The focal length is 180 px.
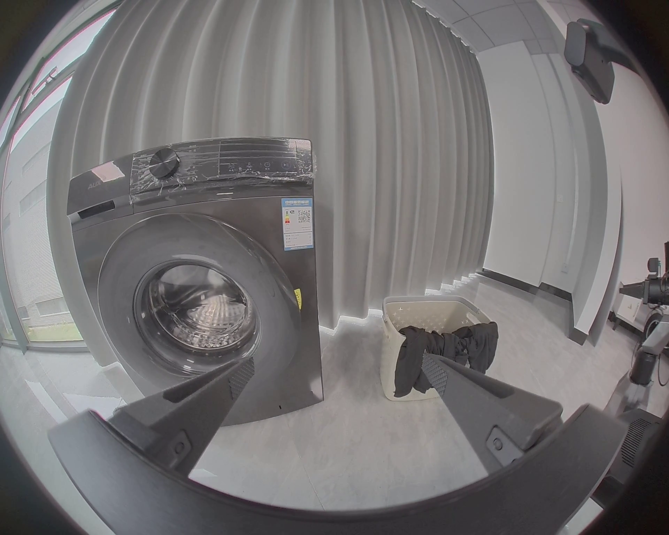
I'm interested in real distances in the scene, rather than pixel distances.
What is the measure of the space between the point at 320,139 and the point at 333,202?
31.2 cm

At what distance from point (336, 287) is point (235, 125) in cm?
91.0

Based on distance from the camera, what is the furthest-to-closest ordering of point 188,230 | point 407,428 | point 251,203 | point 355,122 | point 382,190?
point 382,190 > point 355,122 > point 407,428 > point 251,203 > point 188,230

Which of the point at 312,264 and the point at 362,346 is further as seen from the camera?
the point at 362,346

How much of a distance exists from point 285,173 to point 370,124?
76.7 cm

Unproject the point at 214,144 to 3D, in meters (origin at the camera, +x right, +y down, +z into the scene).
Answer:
(-0.227, -0.236, 0.265)

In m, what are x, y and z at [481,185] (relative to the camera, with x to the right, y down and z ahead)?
(1.472, -0.827, 1.403)

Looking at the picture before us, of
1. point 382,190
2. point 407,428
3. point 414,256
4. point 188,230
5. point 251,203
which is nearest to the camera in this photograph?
point 188,230

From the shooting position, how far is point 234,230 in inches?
12.24

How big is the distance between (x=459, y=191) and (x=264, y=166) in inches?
62.95

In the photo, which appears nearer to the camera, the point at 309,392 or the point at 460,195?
the point at 309,392

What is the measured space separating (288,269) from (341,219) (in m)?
0.588

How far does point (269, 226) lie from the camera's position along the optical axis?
354 millimetres

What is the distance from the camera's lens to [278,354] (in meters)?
0.405

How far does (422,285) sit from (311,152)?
1.305 meters

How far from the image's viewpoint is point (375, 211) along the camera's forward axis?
100.6 cm

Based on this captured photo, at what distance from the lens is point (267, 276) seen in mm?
355

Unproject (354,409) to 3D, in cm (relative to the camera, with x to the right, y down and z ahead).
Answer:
(8.0, 53.8, 57.7)

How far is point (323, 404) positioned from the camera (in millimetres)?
598

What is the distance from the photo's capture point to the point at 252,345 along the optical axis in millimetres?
405

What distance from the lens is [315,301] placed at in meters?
0.452

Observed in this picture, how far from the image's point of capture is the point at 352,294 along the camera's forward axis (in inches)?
43.47

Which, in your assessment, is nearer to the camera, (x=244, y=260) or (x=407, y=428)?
(x=244, y=260)
